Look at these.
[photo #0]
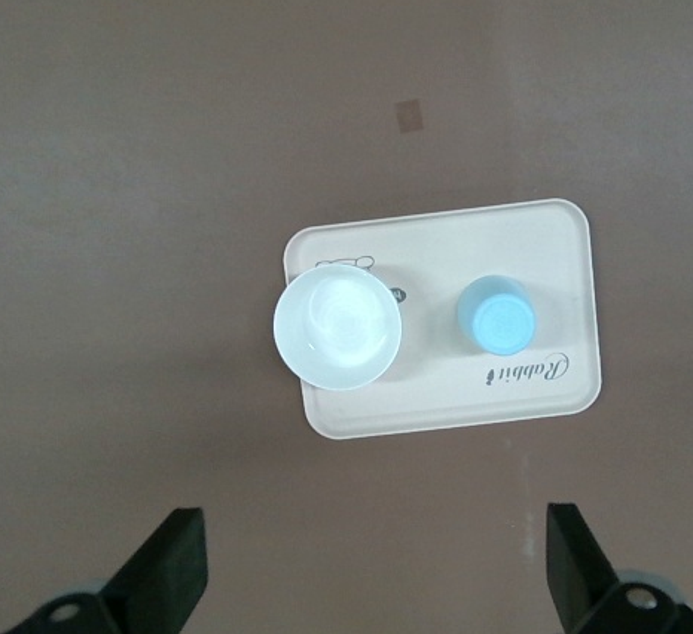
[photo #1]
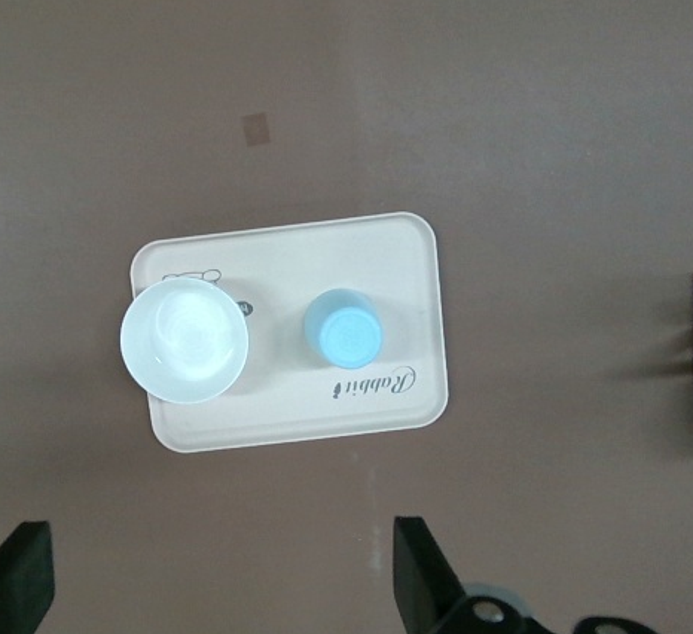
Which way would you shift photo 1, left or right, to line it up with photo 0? Right
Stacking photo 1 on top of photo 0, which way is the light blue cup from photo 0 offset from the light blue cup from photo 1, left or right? Right
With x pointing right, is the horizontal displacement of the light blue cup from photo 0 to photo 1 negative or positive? Negative
